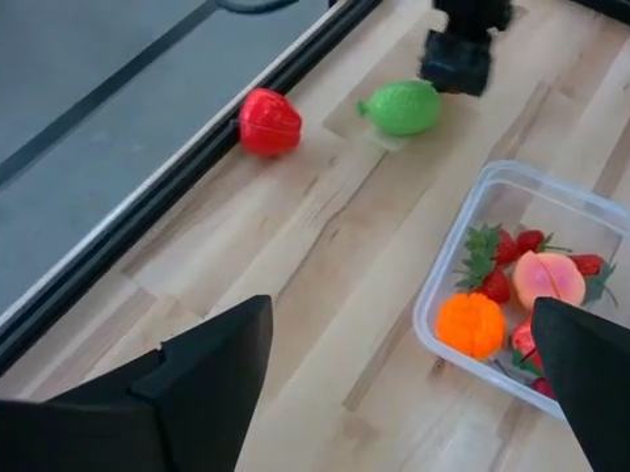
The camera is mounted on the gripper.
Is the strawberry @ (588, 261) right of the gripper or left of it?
right
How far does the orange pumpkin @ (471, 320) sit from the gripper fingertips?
around 22.4 centimetres
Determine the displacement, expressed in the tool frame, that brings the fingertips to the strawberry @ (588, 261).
right by 17.4 centimetres; down by 8.1 centimetres; forward by 22.9 centimetres
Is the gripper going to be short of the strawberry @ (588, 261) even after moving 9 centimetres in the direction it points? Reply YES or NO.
YES
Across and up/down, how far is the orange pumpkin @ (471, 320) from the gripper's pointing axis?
right by 6.9 centimetres; down by 11.0 centimetres
